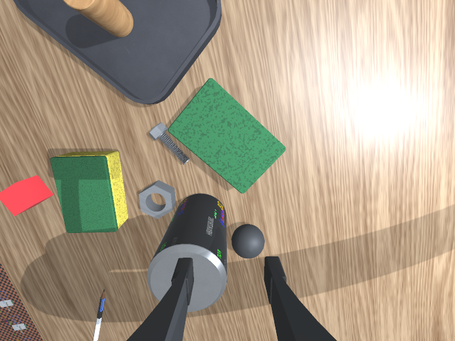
How far across, left or right, is the bolt from the jaws? Use a full sentence.
The lateral offset of the bolt from the gripper fingertips is 7.1 cm to the left.

Looking at the image, how far left or right of the fingertips is the ball? Use a full sentence.
To line the gripper up with the ball, it needs to move 2.4 cm to the right.

What's the vertical misalignment between the gripper heading and the sponge @ (90,191), seen in the wrist cam? Use a full sentence.
On the wrist cam picture, the sponge @ (90,191) is away from where the fingers aim, vertically, by 1.5 cm up.

From the tips of the fingers, how far forward along the approach axis is the can @ (196,242)? Use a full sentence.
In the pointing direction, the distance still to close between the jaws and the can @ (196,242) is 3.5 cm.

What side-to-side motion aligns the claw with the cylinder @ (105,14)? Use a full sentence.
Measured left/right from the fingertips, the cylinder @ (105,14) sits 10.5 cm to the left.

So is the nut closer to the fingertips, or the sponge @ (226,136)? Use a full sentence.
Comparing the nut with the sponge @ (226,136), the fingertips are nearer to the sponge.

Does aligning the hand with the tray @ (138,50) involve moving right? Reply YES or NO.
NO

